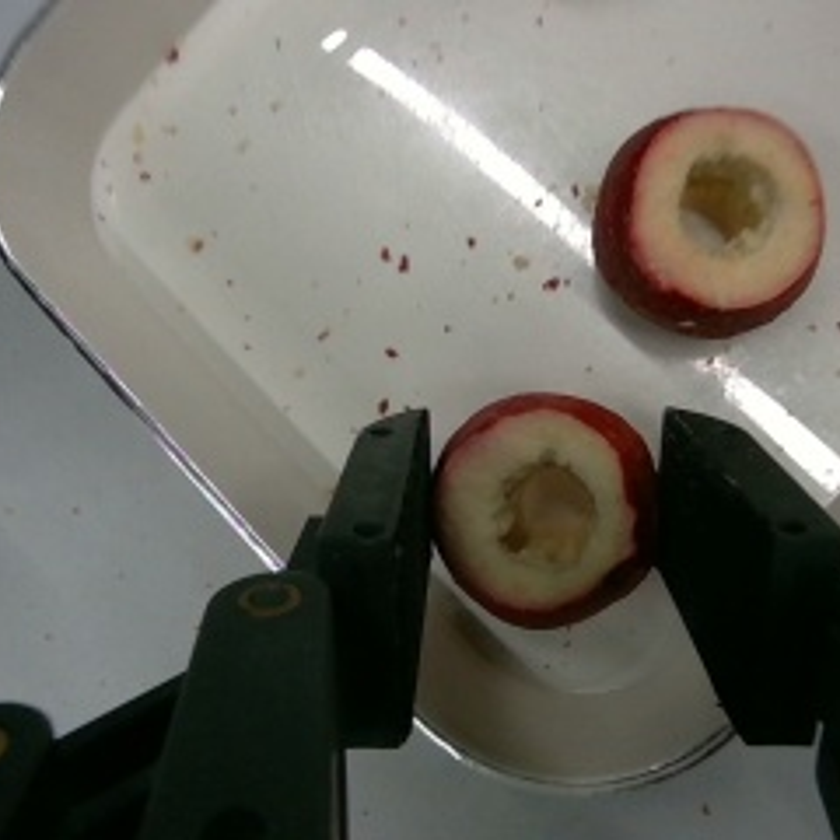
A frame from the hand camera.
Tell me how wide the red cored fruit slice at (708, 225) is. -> 0.029 m.
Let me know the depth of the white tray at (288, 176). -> 0.130 m.
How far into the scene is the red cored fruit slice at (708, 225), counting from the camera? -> 0.107 m.
